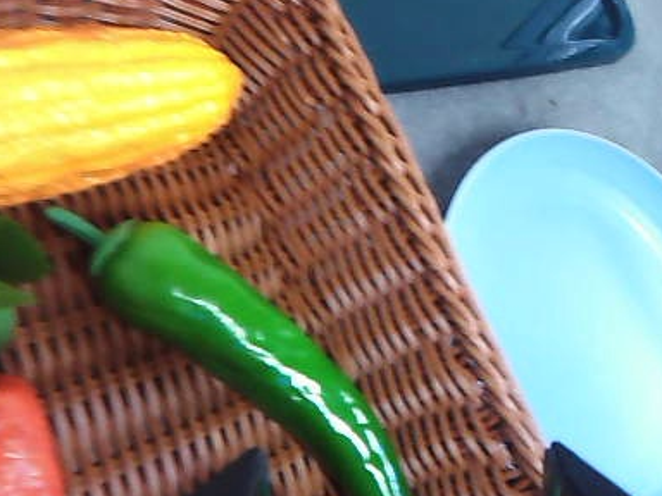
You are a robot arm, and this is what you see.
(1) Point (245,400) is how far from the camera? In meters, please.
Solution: Seen from the camera, point (245,400) lies at a depth of 0.266 meters.
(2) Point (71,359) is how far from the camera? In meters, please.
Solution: Seen from the camera, point (71,359) lies at a depth of 0.247 meters.
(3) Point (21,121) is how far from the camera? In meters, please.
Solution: Seen from the camera, point (21,121) lies at a depth of 0.216 meters.
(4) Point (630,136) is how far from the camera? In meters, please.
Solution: Seen from the camera, point (630,136) lies at a depth of 0.438 meters.
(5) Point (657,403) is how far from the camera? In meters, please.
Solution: Seen from the camera, point (657,403) lies at a depth of 0.371 meters.
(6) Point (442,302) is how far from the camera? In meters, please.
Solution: Seen from the camera, point (442,302) lies at a depth of 0.256 meters.
